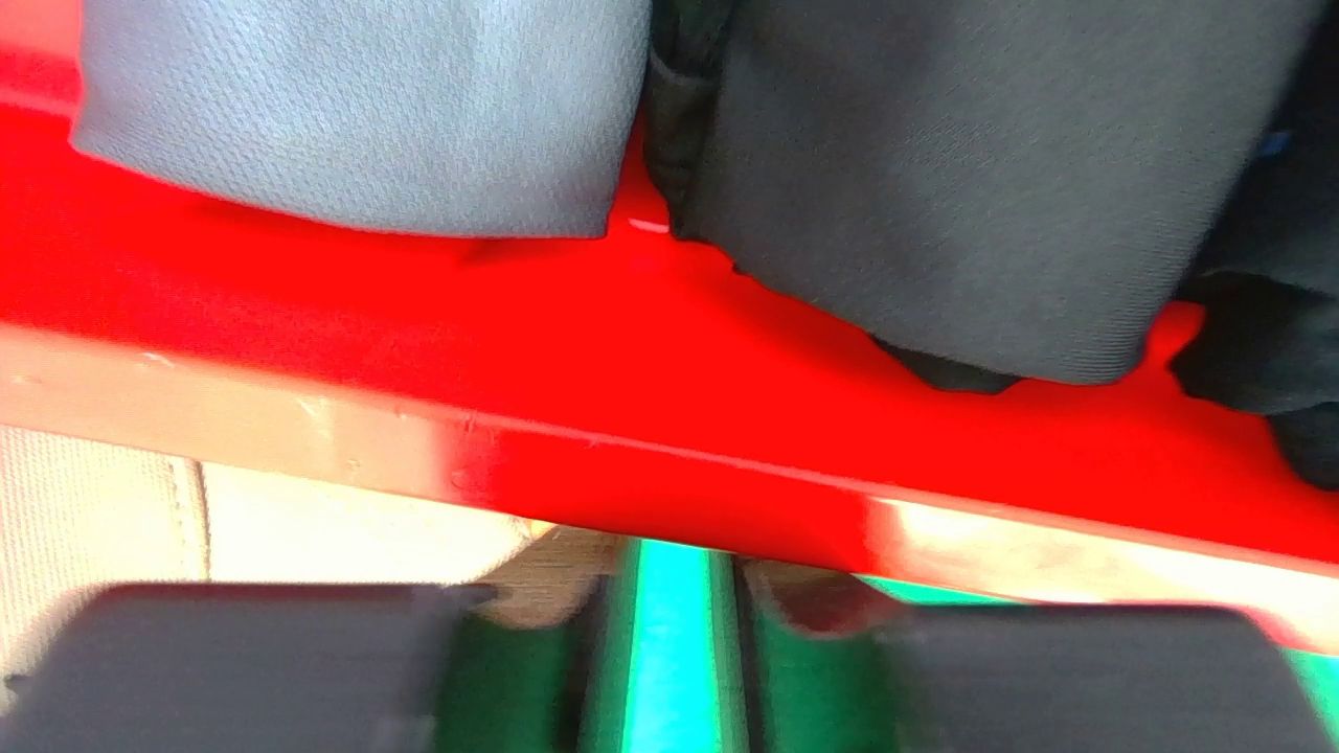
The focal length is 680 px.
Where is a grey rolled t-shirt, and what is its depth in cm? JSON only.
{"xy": [362, 111], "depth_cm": 9.2}
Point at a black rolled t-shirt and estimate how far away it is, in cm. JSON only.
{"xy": [974, 173], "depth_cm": 8.1}
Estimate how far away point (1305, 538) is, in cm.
8.3
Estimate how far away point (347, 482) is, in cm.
7.8
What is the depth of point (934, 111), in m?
0.08
